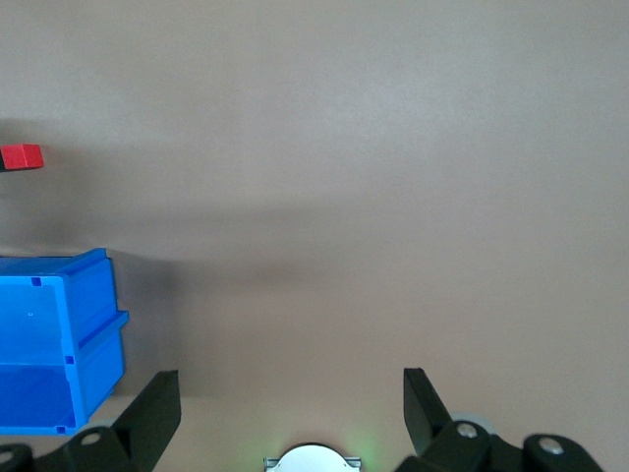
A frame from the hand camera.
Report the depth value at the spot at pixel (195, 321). Roughly 26.4 inches.
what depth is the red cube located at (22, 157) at Roughly 22.7 inches.
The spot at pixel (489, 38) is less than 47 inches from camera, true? Yep.
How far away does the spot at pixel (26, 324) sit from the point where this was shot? Roughly 26.6 inches.
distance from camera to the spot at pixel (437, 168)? Roughly 23.5 inches.
